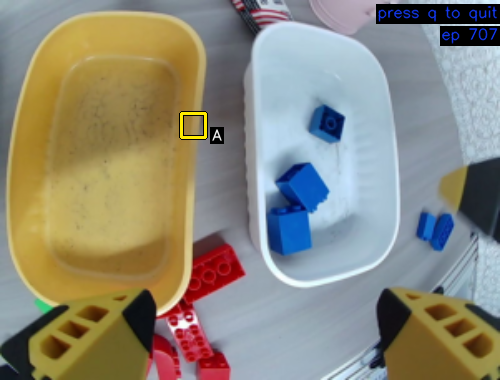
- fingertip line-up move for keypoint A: left by 5 cm; up by 4 cm
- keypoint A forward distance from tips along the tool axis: 12 cm
